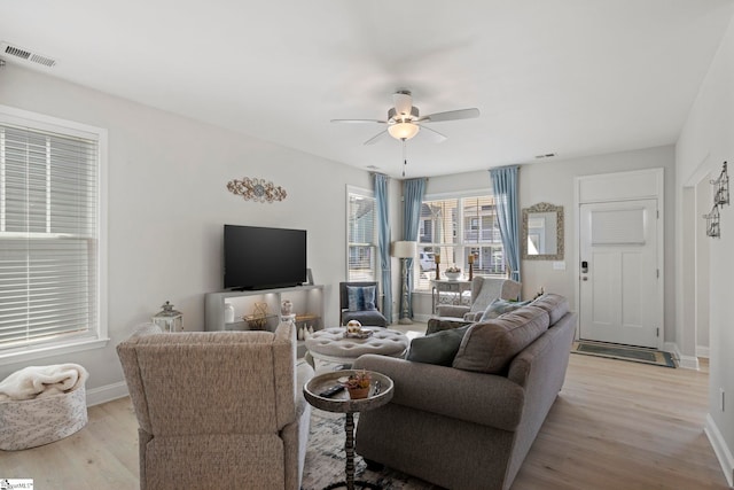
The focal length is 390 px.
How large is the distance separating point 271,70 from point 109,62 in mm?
1153

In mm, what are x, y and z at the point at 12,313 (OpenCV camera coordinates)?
(-2663, 516, 2920)

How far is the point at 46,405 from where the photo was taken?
2.63 meters

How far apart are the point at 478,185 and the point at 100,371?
18.4 feet

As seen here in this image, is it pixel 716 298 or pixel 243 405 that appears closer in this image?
pixel 243 405

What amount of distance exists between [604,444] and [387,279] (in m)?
4.39

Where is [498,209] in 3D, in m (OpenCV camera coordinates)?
(2.07, -0.56, 6.14)

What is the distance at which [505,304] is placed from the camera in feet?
11.1

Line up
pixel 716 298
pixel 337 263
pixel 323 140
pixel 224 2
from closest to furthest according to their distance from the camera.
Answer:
pixel 224 2
pixel 716 298
pixel 323 140
pixel 337 263

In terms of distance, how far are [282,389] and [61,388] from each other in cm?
212

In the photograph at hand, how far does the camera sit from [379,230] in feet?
22.0

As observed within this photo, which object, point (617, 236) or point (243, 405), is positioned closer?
point (243, 405)

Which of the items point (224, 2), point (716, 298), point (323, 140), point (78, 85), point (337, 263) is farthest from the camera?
point (337, 263)

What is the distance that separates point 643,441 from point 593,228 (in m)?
3.42

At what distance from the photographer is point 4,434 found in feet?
8.27

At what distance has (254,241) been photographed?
175 inches

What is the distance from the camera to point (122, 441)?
2.65m

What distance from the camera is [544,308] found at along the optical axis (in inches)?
107

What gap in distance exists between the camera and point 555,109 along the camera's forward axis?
12.2 feet

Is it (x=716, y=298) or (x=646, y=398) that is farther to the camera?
(x=646, y=398)

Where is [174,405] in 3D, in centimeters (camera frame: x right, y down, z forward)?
(-83, 69, 168)

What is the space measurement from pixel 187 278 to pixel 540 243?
4851 mm

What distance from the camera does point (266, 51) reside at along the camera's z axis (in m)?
2.65
